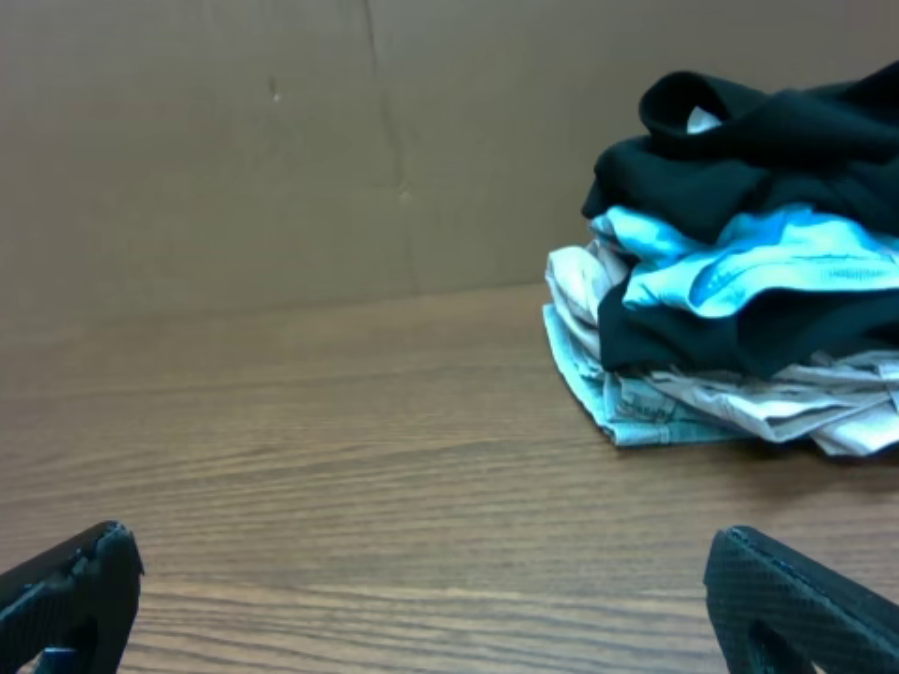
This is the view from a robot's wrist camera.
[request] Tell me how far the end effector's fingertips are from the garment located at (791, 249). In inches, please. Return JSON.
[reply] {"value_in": 11.4}
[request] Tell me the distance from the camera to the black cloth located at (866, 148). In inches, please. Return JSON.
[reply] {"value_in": 11.8}
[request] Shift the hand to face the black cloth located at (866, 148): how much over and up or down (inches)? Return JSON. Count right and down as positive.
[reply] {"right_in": 8.7, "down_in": -1.2}
